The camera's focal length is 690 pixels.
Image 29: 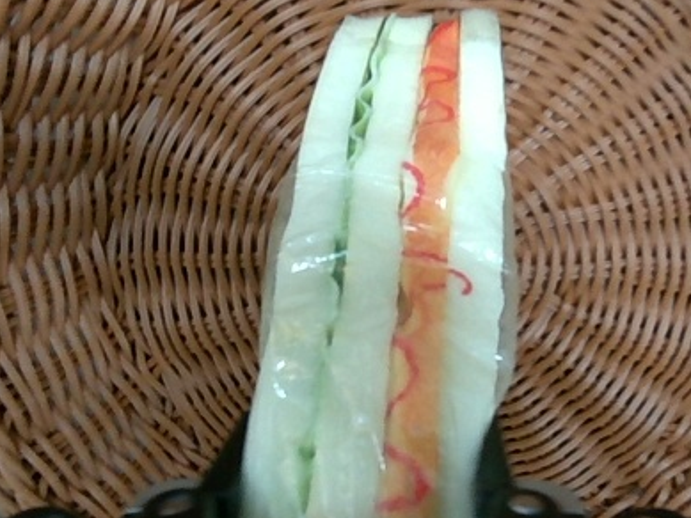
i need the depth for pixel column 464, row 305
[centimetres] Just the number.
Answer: 14.1
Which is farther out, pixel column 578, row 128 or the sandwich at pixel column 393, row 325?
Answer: pixel column 578, row 128
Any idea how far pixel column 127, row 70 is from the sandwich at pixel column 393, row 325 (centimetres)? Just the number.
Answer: 13.3
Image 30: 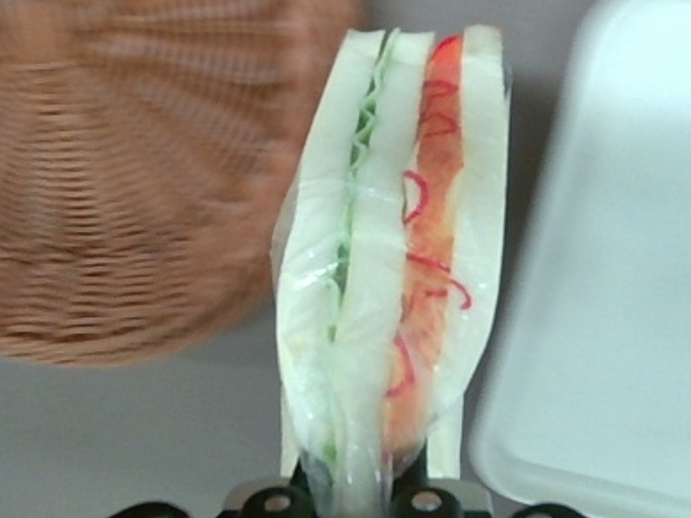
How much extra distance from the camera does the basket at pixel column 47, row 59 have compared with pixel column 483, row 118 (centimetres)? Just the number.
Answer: 16.3
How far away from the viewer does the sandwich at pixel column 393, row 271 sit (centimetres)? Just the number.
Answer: 13.9
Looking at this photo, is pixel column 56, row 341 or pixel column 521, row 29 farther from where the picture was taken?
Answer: pixel column 56, row 341
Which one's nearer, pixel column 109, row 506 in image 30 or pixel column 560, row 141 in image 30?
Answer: pixel column 560, row 141 in image 30
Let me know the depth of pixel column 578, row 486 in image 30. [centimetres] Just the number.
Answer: 35.7
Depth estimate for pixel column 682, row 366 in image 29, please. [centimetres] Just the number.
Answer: 22.4
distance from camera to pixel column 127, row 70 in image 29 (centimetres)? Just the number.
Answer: 22.0
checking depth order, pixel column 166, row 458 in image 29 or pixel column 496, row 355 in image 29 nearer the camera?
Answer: pixel column 496, row 355 in image 29
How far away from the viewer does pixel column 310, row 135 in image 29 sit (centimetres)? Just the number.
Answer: 16.2
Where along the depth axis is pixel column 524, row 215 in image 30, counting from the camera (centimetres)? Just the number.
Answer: 31.1
